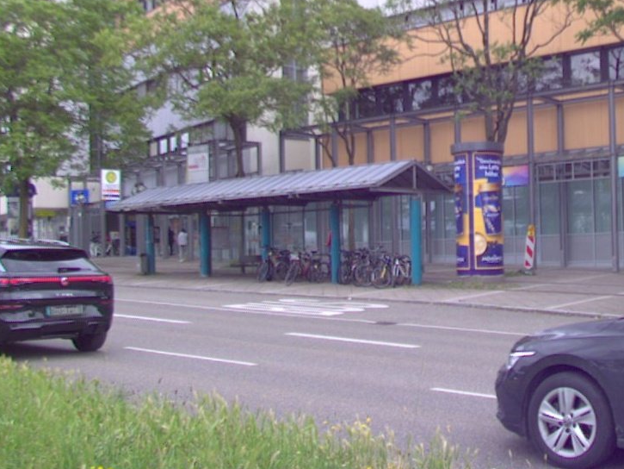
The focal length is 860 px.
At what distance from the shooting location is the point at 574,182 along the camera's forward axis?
96.4 ft

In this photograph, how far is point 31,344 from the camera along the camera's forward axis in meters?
11.1

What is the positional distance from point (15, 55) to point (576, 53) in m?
23.8

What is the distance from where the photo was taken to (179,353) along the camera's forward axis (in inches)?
506

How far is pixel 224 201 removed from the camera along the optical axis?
29100mm

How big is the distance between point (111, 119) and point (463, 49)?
60.3ft

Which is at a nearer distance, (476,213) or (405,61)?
(476,213)

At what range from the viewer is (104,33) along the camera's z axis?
43.9m

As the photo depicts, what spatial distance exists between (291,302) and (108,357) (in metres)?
11.8

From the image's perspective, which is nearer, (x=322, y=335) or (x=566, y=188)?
(x=322, y=335)

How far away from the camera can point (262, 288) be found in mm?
28140

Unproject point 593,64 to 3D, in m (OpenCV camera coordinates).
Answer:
(11.65, -6.88, 34.17)

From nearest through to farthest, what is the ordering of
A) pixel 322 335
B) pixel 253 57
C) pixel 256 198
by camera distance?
1. pixel 322 335
2. pixel 256 198
3. pixel 253 57

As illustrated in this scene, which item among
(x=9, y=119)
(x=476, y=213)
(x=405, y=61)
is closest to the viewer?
(x=476, y=213)

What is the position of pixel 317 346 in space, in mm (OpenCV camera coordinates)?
(137, 1699, 13781)

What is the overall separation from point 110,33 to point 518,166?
884 inches

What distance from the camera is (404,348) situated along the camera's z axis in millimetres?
13174

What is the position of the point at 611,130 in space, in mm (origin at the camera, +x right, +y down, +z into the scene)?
(10258, -3481, 28157)

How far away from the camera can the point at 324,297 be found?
24.6 metres

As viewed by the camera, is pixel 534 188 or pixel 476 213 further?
pixel 534 188

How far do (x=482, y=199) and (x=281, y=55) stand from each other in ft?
44.6

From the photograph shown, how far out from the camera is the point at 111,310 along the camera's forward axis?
11.6 m

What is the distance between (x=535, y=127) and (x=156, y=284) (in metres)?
15.4
